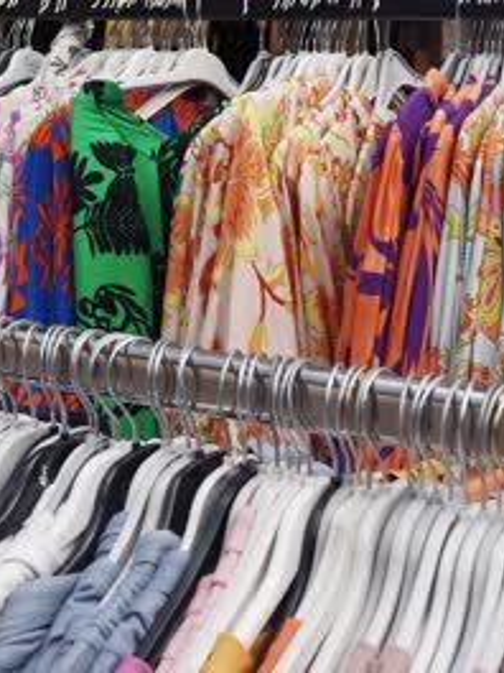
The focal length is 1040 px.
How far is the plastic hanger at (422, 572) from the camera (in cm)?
54.8
